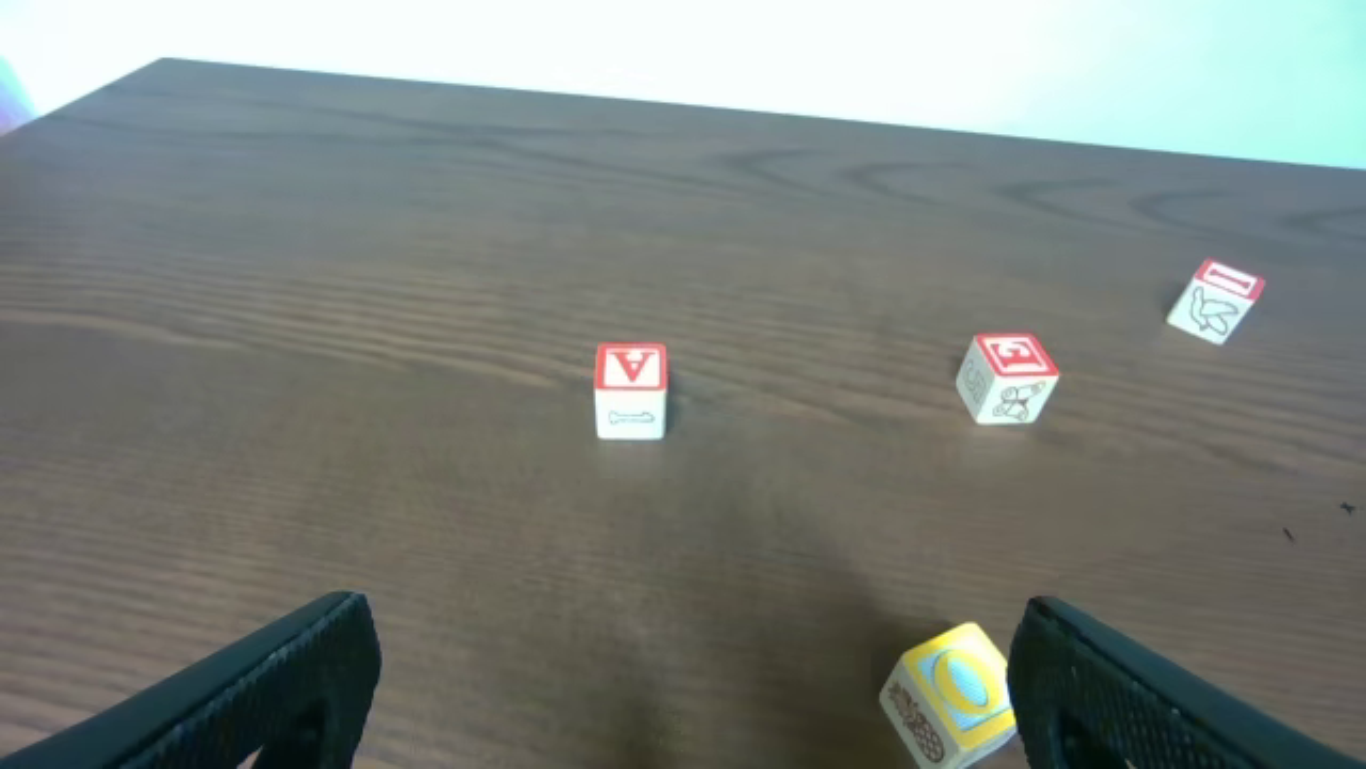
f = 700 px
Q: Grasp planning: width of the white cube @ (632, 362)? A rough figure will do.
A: 1 in
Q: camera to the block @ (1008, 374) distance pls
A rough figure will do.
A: 12 in
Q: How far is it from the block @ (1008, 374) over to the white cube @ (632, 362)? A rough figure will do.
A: 7 in
